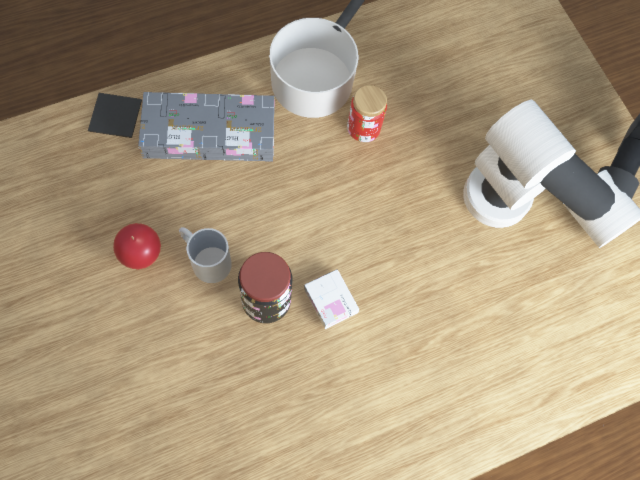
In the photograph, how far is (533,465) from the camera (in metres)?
2.08

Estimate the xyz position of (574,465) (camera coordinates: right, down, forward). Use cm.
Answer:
(73.8, 65.4, 209.0)

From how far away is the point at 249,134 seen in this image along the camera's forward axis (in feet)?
4.46

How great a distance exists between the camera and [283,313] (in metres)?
1.27

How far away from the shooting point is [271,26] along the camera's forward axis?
2.56 m

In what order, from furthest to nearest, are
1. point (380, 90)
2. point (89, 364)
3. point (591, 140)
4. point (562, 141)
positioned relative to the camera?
point (591, 140) > point (380, 90) > point (89, 364) > point (562, 141)

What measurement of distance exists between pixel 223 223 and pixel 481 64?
25.03 inches

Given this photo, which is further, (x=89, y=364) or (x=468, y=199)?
(x=468, y=199)

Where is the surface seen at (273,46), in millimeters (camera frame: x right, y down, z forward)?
(-90, -373, 1391)

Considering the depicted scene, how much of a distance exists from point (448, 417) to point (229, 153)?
62.6 cm

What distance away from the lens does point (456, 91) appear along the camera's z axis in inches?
58.17

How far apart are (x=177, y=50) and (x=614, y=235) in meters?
1.72

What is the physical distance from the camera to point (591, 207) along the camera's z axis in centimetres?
126.5

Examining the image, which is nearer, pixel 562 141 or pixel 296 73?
pixel 562 141

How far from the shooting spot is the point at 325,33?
4.726 ft

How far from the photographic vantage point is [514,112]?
1.15 metres

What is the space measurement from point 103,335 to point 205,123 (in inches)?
17.01
